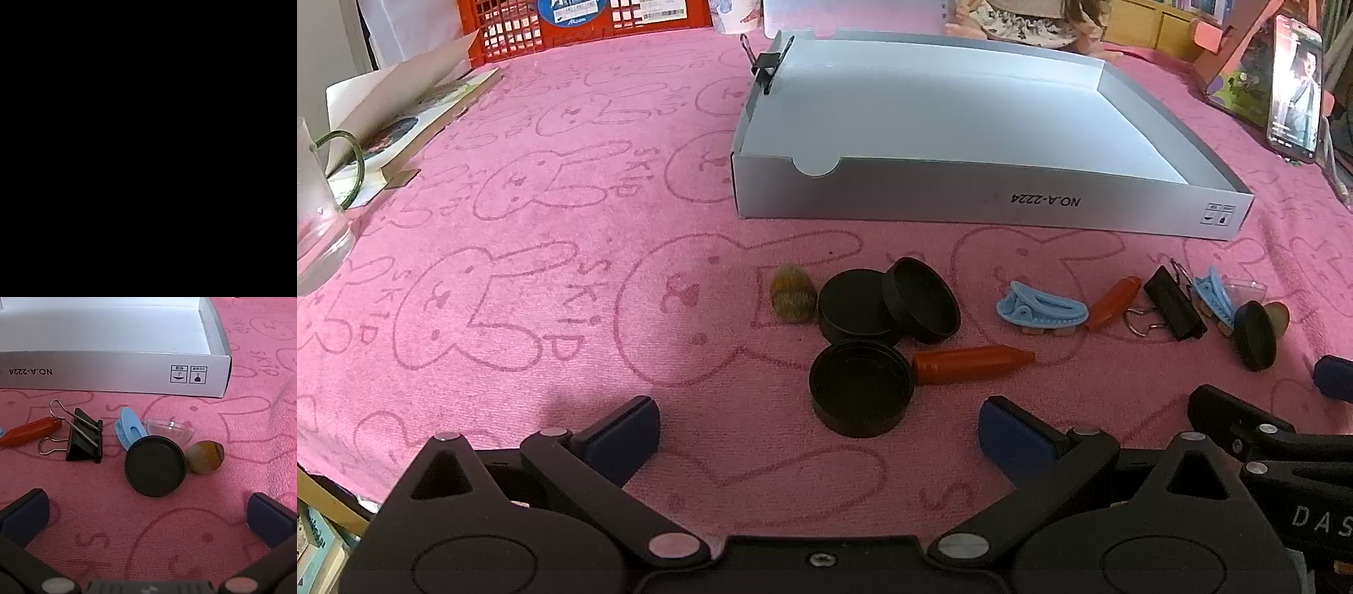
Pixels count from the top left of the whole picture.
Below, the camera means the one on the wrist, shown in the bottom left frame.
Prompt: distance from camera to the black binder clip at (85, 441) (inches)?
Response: Roughly 7.1 in from the viewpoint.

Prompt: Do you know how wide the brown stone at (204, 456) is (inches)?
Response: Probably around 0.9 in.

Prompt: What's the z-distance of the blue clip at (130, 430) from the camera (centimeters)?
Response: Depth: 18.6 cm.

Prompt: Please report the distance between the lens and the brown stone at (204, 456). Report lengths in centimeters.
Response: Somewhere near 17.1 cm.

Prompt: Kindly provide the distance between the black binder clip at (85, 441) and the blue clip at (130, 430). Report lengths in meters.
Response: Looks like 0.027 m.

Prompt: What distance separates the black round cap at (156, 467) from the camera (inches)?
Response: Estimated at 6.5 in.

